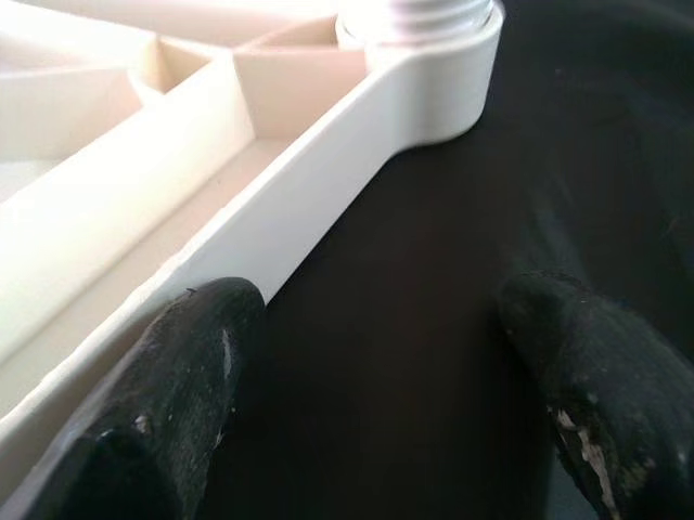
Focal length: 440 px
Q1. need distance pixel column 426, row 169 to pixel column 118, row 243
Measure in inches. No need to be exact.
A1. ~4 inches

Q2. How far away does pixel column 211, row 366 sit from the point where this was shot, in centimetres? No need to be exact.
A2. Estimated at 7 centimetres.

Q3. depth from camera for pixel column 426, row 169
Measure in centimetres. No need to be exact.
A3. About 14 centimetres.

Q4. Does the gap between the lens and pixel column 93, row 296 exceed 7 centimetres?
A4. Yes

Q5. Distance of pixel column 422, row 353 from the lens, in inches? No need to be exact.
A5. 4 inches or so.

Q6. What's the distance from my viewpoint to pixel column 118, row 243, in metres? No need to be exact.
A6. Close to 0.13 metres.

